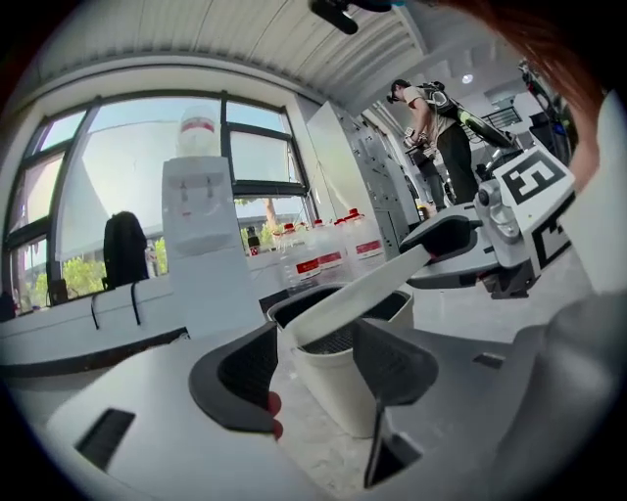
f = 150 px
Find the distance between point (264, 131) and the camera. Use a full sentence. Point (264, 131) has a depth from the camera of 150.2 centimeters.
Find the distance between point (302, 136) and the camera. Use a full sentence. Point (302, 136) has a depth from the camera of 162.0 centimeters.
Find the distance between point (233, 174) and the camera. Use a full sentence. Point (233, 174) has a depth from the camera of 120.1 centimeters.
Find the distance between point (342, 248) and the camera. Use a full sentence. Point (342, 248) has a depth from the camera of 106.0 centimeters.
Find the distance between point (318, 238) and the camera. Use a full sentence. Point (318, 238) has a depth from the camera of 108.2 centimeters.
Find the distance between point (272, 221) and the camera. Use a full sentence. Point (272, 221) has a depth from the camera of 145.5 centimeters.
